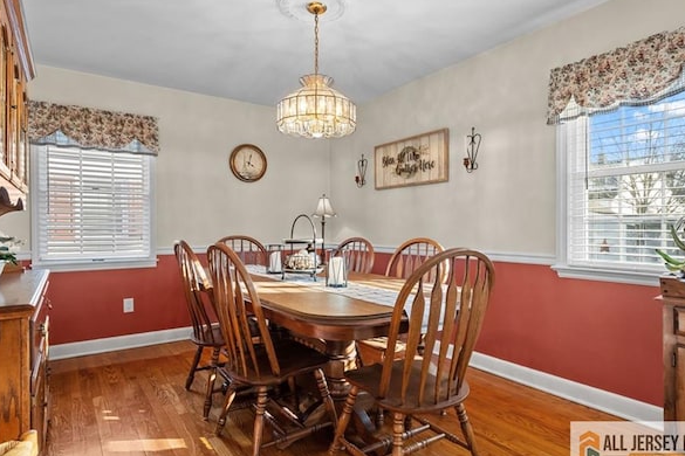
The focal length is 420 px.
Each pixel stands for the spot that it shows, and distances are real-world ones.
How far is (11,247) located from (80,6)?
1541 mm

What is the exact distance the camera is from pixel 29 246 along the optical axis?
3326 mm

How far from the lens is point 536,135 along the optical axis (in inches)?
113

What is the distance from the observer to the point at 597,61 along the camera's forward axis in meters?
2.47

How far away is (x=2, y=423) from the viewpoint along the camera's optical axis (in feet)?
4.57

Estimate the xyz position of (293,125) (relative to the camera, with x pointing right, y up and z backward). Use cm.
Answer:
(-30, 62, -256)

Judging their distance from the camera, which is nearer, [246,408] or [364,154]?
[246,408]

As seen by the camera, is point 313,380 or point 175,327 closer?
point 313,380

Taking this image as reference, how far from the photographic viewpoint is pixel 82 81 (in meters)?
3.54

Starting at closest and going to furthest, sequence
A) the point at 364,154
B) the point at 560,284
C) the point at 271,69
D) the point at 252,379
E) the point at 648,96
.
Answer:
the point at 252,379 → the point at 648,96 → the point at 560,284 → the point at 271,69 → the point at 364,154

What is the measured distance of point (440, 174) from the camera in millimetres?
3554

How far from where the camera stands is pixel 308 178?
4841mm

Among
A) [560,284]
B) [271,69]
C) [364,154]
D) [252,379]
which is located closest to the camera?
[252,379]

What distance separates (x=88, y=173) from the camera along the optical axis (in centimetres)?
359

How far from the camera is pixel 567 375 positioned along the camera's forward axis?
2.67 m

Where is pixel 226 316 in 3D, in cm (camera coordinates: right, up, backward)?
(-51, -39, -187)

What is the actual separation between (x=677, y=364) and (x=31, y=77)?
4.02 metres

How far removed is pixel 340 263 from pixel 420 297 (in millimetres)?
933

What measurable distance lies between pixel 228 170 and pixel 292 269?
77.2 inches

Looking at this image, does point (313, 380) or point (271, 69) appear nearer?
point (313, 380)

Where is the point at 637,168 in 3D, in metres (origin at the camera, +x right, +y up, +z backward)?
(1.69, 0.34, -2.40)

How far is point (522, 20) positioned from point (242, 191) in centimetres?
294

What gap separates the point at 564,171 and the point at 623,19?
907mm
